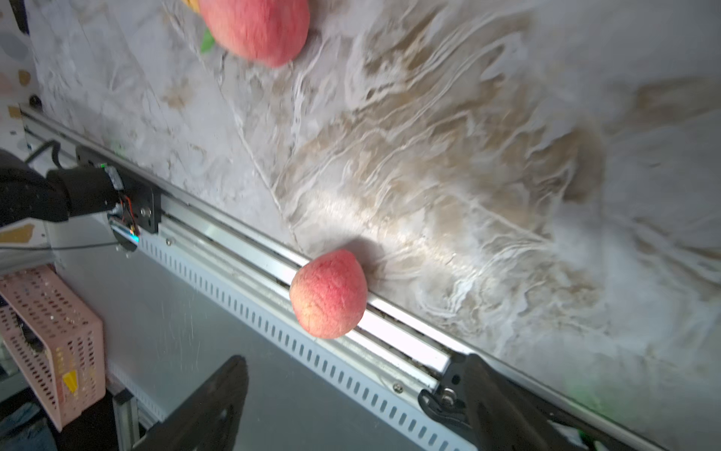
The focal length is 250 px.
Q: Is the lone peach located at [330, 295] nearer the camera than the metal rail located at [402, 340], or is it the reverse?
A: The lone peach, I think.
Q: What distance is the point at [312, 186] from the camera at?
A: It's roughly 25.0 cm from the lens.
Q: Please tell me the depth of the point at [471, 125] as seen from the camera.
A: Around 18.3 cm.
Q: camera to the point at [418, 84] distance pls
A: The camera is 19.1 cm from the point at [418, 84].
